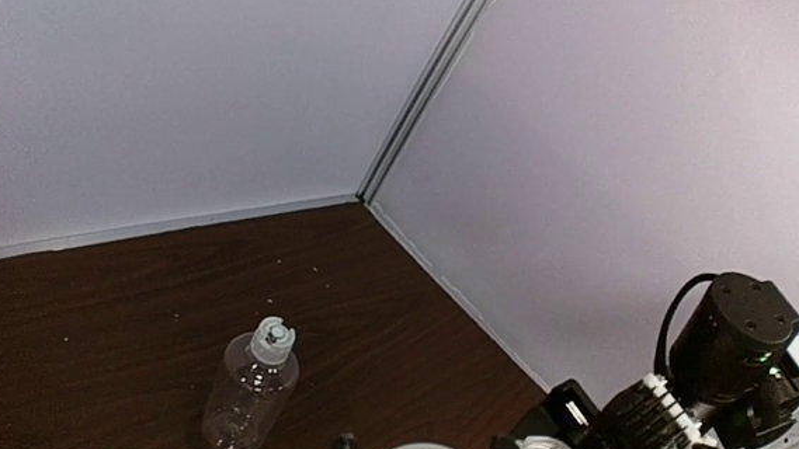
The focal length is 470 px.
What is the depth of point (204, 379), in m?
0.47
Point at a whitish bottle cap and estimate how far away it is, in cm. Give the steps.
Pixel: (273, 340)
Opposite edges: (254, 332), (291, 350)
Size in the image = sqrt((291 - 254)**2 + (350 - 332)**2) = 41 px
Real size ~ 3.2 cm
Distance = focal length * real size / size in the image = 470 * 3.2 / 41 = 36.7 cm
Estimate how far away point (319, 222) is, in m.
0.82
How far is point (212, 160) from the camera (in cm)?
63.5
